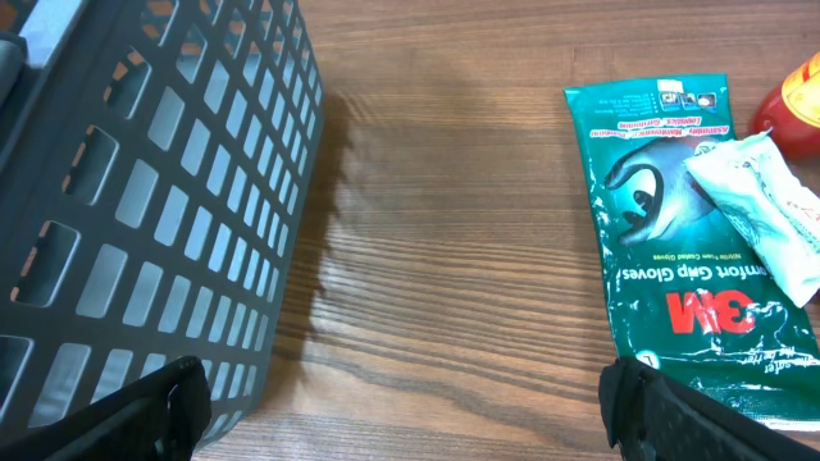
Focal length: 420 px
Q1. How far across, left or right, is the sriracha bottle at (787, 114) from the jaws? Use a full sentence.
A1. With respect to the gripper tips, the lateral displacement of the sriracha bottle at (787, 114) is 0.294 m to the right.

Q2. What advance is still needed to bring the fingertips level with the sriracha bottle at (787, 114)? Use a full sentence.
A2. Measured along the approach axis, the fingertips are short of the sriracha bottle at (787, 114) by 0.259 m.

